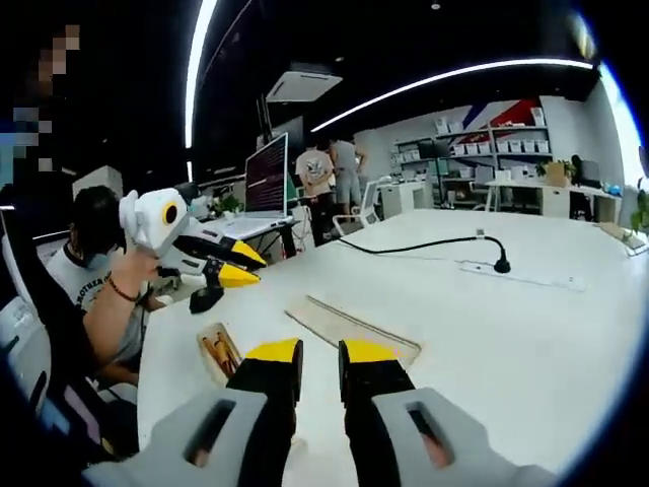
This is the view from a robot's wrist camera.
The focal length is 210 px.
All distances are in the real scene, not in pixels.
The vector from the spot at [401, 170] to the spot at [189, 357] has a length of 5569 mm.
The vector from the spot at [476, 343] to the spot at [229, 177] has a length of 6018 mm.
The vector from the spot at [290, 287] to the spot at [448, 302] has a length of 301 mm.
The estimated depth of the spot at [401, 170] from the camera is 4939 mm.
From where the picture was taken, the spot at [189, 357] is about 238 mm away.
